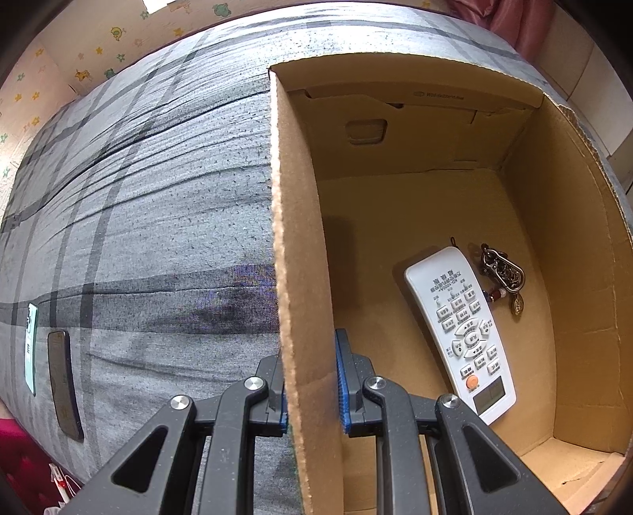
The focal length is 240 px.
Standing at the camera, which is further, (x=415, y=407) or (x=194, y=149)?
(x=194, y=149)

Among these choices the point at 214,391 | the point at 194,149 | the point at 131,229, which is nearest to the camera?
the point at 214,391

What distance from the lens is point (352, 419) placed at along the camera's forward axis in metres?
0.068

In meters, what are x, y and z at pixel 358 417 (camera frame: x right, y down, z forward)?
(0.015, 0.046, 0.069)

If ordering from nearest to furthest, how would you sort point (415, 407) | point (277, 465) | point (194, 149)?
point (415, 407) → point (277, 465) → point (194, 149)

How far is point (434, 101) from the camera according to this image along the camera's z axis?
0.386 ft

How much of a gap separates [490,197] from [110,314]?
0.390 m

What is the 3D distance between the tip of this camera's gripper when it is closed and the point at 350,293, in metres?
0.051

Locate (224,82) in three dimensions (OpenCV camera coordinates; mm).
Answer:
(-140, -305, 283)

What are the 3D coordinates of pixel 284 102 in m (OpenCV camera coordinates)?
(-0.014, -0.085, 0.099)

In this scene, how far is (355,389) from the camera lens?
0.077 metres

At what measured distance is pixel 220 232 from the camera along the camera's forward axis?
197 mm

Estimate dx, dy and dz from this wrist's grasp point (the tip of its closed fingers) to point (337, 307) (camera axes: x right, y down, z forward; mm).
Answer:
(18, -12, 36)

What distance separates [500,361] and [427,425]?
11.0 cm

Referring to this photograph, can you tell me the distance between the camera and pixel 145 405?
15.6 centimetres

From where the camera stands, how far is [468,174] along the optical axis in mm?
181

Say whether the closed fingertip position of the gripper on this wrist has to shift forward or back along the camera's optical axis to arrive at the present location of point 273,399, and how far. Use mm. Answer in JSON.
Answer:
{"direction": "back", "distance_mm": 57}

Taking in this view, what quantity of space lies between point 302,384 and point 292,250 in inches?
1.52

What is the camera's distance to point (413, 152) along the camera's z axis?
0.169 meters

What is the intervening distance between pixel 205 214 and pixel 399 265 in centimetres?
17.3

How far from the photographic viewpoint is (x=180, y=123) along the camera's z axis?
0.266 meters

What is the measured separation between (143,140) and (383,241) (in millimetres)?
380

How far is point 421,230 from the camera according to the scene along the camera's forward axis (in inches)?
6.84

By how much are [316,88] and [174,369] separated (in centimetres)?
22.3

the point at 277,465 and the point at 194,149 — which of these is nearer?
the point at 277,465

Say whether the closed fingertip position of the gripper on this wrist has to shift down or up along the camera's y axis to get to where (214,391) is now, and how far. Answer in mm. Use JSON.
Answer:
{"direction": "down", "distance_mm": 53}
